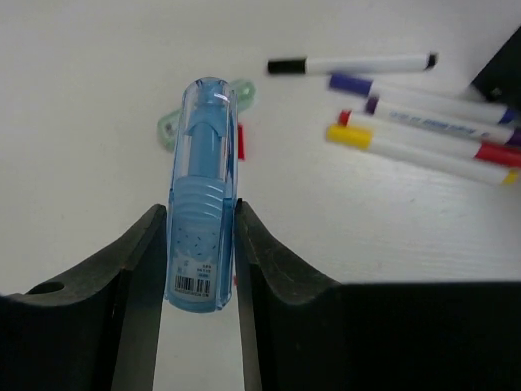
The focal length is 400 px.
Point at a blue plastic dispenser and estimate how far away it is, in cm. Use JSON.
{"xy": [205, 148], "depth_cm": 15.1}
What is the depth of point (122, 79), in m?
0.364
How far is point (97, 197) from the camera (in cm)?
34.4
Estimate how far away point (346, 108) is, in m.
0.302
